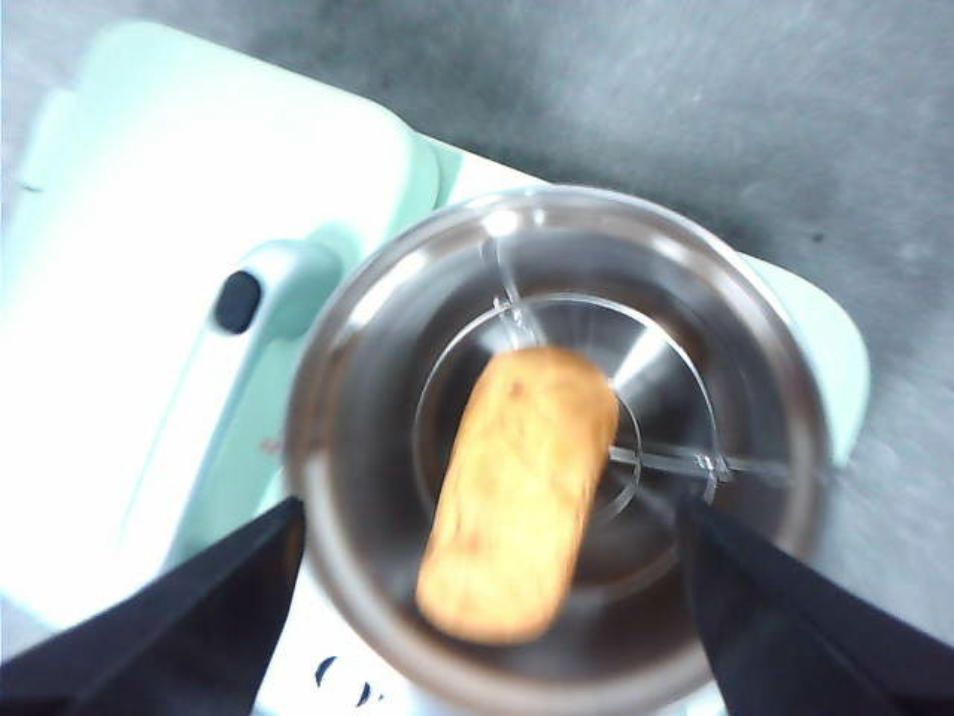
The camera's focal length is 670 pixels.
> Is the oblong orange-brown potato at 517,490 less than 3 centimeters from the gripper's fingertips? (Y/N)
N.
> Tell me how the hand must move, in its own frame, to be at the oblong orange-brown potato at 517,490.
Right by 0.7 centimeters, down by 3.2 centimeters, forward by 6.0 centimeters.
